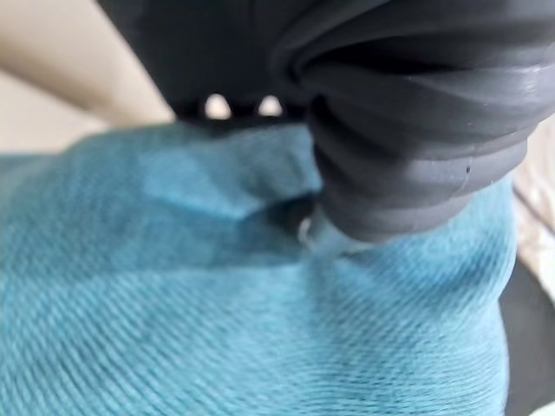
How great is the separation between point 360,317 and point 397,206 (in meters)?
0.04

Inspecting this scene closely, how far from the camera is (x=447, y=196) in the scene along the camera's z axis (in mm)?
65

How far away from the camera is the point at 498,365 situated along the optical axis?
0.09 meters

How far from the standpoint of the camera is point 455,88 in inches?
1.86

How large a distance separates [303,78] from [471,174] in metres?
0.04

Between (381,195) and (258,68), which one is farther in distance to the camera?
(258,68)

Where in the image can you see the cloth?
[217, 285]

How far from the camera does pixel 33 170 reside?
0.340 feet

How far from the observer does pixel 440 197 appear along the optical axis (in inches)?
2.57

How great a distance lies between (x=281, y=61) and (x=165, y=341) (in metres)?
0.08

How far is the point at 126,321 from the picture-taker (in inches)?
3.18

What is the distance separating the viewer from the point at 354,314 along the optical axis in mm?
86

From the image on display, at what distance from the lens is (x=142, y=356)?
0.08 meters

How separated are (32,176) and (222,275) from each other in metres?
0.08

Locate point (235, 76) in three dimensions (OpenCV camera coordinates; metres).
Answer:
(-0.018, -0.056, 0.103)

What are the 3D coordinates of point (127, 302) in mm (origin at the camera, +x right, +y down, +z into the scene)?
(-48, 24, 83)

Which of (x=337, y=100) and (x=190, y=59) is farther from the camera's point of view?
(x=190, y=59)
